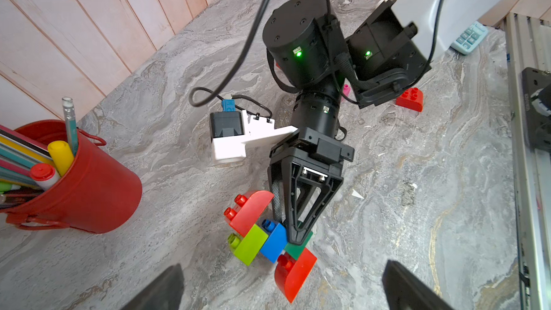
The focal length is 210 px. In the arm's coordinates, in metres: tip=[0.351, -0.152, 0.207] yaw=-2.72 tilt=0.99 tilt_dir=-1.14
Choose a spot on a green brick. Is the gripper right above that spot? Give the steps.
Green brick: at (297, 250)
Spot straight below the gripper: (285, 277)
Gap right in the image ≈ 0.013 m
Gap up in the image ≈ 0.024 m
Image right, in the arm's axes = (cos(yaw), sin(yaw)) = (cos(-2.72), sin(-2.72)) = (-0.912, -0.409)
Image up, in the arm's axes = (-sin(yaw), cos(yaw)) = (0.409, -0.912)
Move = gap right · image right + gap up · image up = 0.013 · (-0.912, -0.409) + 0.024 · (0.409, -0.912) = (-0.002, -0.027) m
Goal = tip + move = (0.351, -0.152) + (-0.002, -0.027) = (0.349, -0.179) m
Distance to move = √((-0.002)² + (-0.027)²) = 0.027 m
Lined up (within 0.02 m)? 0.027 ≥ 0.02, so no
